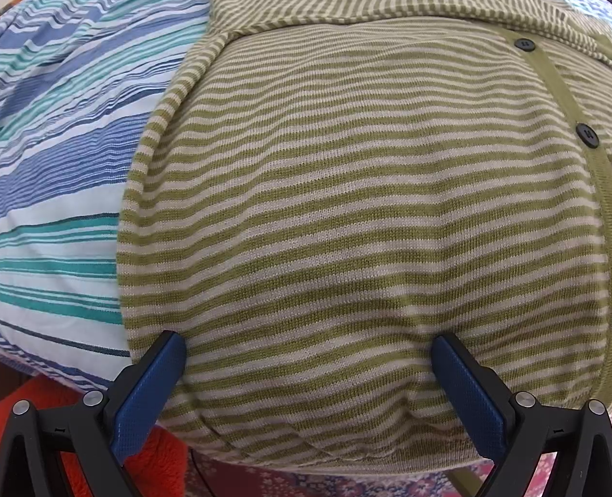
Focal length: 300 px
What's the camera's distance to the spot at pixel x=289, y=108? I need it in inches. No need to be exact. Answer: 4in
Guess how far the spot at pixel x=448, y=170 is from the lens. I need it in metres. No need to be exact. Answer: 0.09m
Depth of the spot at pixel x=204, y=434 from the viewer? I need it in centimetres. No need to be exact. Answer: 9cm
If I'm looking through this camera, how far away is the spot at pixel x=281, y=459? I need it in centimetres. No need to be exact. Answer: 9cm
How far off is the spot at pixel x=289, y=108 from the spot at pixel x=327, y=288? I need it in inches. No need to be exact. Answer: 3in
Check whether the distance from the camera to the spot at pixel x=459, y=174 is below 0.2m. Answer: Yes
